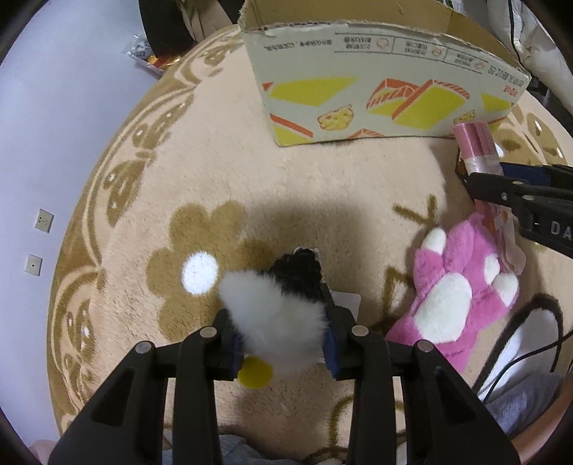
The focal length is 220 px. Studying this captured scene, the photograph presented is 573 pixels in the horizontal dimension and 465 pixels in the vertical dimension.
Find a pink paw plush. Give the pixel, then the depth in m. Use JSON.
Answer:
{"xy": [455, 293], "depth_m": 0.096}

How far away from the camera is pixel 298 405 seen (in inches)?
4.81

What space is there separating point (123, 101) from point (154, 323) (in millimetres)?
1154

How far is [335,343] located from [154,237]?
0.176 m

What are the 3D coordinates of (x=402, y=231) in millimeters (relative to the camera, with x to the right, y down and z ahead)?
(89, -2, 148)

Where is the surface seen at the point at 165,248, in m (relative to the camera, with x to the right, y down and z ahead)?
(-0.102, 0.013, 0.173)

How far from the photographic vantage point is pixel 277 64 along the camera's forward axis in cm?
9.8

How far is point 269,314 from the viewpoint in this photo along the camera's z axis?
0.261ft

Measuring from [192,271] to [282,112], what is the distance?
138mm

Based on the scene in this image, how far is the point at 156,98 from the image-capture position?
27.4 centimetres

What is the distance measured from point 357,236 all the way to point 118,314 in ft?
0.734

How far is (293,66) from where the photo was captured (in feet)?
0.328

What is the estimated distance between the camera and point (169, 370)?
61 millimetres

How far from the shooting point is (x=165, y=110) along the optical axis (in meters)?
0.254

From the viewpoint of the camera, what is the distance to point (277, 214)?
0.167 metres

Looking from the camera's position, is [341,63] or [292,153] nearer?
[341,63]

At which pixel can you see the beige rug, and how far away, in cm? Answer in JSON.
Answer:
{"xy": [322, 186], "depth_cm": 16.8}

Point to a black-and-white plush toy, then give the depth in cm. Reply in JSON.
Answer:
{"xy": [283, 318], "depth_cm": 7.9}

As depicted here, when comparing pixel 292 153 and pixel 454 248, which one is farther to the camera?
pixel 292 153

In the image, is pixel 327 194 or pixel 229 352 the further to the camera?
pixel 327 194
